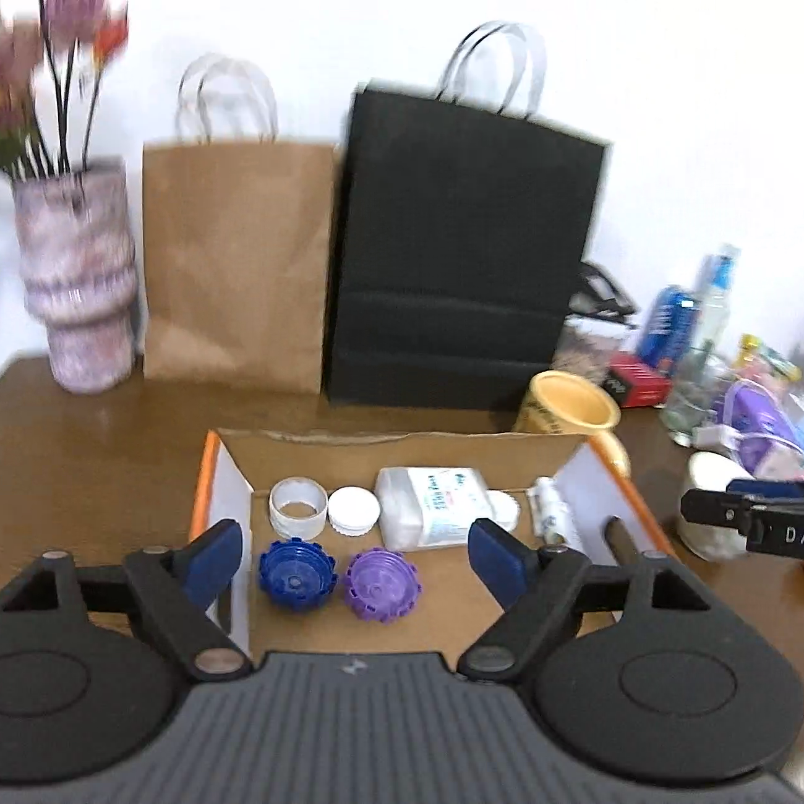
distance from camera to the white lid?
A: 0.207 meters B: 0.358 meters
Answer: B
Give your best guess for how wide the purple cap at [380, 585] is.
A: 0.032 meters B: 0.150 meters C: 0.053 meters D: 0.089 meters
Answer: C
farther from camera: the purple cap at [380, 585] or the flower vase?
A: the flower vase B: the purple cap
Answer: A
What is the true 3D distance from the open cardboard box at [409, 438] to the white flat bottle at [430, 514]?
A: 0.065 meters B: 0.036 meters C: 0.117 meters D: 0.020 meters
Answer: A
